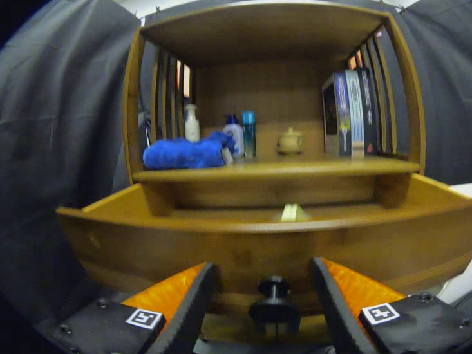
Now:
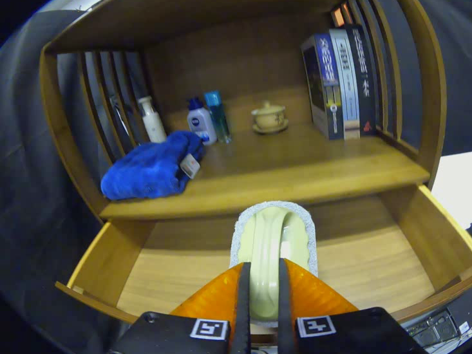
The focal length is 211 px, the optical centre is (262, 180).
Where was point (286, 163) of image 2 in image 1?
[306, 161]
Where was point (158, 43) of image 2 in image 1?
[209, 66]
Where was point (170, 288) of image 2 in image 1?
hidden
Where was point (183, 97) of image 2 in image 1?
[221, 114]
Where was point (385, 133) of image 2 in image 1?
[384, 151]
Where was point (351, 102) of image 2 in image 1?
[358, 126]
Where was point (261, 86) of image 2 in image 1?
[287, 116]
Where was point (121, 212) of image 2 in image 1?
[157, 175]
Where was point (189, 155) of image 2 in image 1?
[227, 149]
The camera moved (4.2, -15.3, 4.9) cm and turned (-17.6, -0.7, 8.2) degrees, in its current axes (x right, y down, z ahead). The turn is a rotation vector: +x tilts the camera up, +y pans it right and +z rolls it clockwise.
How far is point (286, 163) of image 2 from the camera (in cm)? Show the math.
In image 1: (306, 161)
Lens distortion: small
Corrected for the turn = (306, 161) rotated by (17.6, 0.7, -8.2) degrees = (304, 84)
Parallax in y = 84 − 163 = -79 px
Pixels from centre = 84 − 180 = -96 px
Depth = (focal length × move down − pixels from centre × move ahead) / parallax = (211 × (-15.3) − (-96) × 4.9) / (-79) = (-3228.3 − (-470.4)) / (-79) = -2757.9 / (-79) = 34.9 cm
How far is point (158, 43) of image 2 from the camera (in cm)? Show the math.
In image 1: (209, 66)
Lens distortion: too large to triangulate
Depth ≈ 41.9 cm
